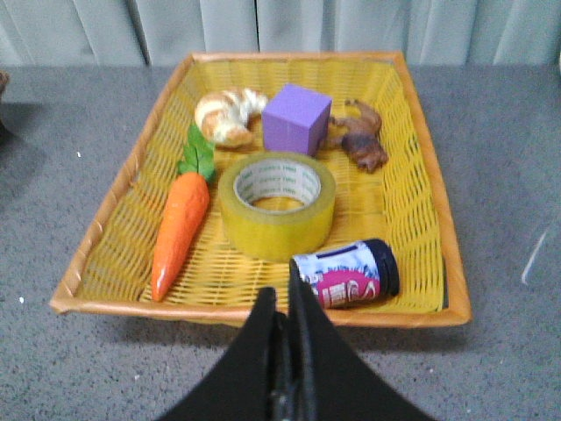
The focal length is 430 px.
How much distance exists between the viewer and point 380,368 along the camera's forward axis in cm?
32.7

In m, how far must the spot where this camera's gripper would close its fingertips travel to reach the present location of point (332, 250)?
0.232

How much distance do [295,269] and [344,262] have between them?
0.040 metres

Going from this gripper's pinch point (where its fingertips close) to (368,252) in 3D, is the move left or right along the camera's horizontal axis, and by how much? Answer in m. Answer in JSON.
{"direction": "right", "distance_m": 0.068}

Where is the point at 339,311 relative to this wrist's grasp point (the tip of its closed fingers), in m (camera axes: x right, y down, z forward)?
(0.039, 0.043, 0.175)

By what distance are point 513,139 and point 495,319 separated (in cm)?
27.6

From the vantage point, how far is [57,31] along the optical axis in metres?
0.709

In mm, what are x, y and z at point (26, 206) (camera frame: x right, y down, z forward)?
(-276, 7, 479)

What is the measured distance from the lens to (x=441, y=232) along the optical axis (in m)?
0.343

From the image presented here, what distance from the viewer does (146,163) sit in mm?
446

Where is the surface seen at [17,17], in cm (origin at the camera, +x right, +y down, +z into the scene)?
(-41.8, -29.4, 69.7)

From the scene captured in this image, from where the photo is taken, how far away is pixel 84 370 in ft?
1.105

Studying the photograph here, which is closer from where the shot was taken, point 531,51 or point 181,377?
point 181,377

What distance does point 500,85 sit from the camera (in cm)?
63.8

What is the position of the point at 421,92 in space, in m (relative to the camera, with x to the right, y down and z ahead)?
(0.208, -0.156, 0.631)

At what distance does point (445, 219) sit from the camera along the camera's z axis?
347mm

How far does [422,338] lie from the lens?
34.4 centimetres

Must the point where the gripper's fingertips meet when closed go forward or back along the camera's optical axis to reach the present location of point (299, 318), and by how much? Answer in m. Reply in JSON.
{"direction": "back", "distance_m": 0.024}

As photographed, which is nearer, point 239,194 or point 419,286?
point 419,286

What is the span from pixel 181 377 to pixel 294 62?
395mm

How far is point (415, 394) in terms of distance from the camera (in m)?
0.313

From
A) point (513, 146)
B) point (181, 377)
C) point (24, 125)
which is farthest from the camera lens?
point (24, 125)

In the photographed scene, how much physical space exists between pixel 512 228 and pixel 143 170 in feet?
1.215

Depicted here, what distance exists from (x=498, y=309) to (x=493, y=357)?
1.81 inches

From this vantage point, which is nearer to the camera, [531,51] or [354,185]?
[354,185]

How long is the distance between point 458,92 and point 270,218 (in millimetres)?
409

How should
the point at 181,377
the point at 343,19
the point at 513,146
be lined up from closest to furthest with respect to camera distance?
the point at 181,377 < the point at 513,146 < the point at 343,19
